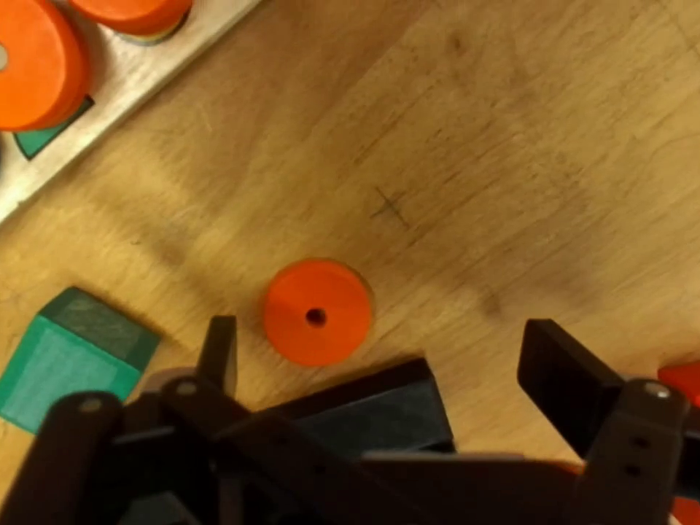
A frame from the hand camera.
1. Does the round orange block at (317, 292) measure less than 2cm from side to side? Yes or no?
no
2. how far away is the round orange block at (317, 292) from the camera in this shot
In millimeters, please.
About 167mm.
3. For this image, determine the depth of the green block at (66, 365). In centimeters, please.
Approximately 16.0cm.
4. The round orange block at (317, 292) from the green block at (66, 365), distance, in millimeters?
Estimated: 79mm.
